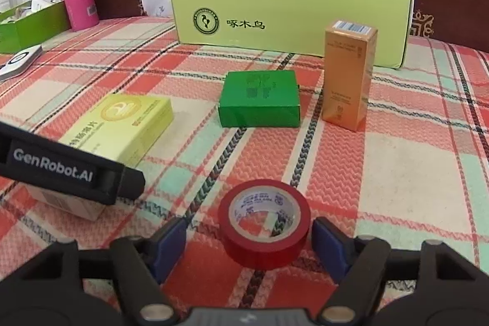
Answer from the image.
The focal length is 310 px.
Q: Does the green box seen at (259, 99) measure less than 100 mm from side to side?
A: Yes
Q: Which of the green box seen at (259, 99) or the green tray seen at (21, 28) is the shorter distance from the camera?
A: The green box
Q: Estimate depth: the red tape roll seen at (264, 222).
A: 152 mm
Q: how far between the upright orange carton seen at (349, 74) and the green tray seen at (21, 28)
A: 590 mm
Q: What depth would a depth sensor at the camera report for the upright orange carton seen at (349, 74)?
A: 197 mm
